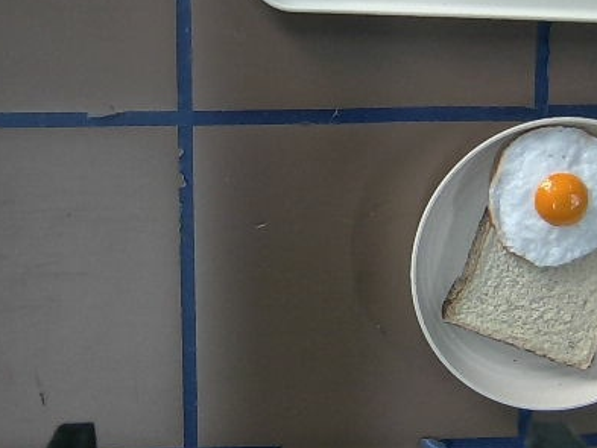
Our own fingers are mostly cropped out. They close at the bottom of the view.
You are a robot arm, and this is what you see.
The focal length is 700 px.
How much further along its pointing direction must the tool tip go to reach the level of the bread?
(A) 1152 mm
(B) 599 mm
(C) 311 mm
(C) 311 mm

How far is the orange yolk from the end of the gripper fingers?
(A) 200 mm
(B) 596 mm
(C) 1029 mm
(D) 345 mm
(D) 345 mm

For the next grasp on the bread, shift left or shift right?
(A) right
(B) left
(A) right

